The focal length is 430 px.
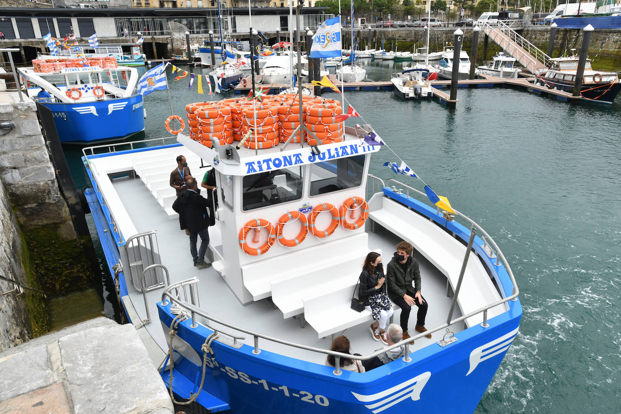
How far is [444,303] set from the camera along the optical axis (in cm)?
640

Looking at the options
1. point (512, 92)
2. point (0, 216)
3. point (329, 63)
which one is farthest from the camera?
point (329, 63)

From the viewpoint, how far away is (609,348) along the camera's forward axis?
8289 millimetres

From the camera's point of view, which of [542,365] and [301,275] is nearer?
[301,275]

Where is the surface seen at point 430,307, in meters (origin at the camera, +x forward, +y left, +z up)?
(6.34, -1.75, -1.47)

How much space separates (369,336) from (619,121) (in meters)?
28.0

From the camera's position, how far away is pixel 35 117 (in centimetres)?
831

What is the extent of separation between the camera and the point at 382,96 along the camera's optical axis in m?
35.0

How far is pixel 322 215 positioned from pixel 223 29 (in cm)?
7127

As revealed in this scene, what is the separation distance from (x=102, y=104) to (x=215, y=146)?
18151 mm

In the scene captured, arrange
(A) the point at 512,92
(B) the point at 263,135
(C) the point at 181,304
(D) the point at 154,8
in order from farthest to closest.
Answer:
(D) the point at 154,8 → (A) the point at 512,92 → (B) the point at 263,135 → (C) the point at 181,304

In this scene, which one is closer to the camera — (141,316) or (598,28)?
(141,316)

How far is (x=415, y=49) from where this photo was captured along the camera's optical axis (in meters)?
65.6

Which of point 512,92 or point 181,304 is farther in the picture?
point 512,92

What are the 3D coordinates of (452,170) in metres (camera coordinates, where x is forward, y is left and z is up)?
(18.50, -6.08, 1.56)

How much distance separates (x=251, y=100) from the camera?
739cm

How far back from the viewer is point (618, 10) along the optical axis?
48.4m

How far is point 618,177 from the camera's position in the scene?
17281 millimetres

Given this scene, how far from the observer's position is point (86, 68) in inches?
874

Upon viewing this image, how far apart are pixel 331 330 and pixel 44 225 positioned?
7.02 m

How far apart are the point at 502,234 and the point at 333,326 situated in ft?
30.0

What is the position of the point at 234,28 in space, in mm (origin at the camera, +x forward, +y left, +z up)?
(71562, 12591, 29553)

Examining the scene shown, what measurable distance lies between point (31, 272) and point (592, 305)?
38.8ft
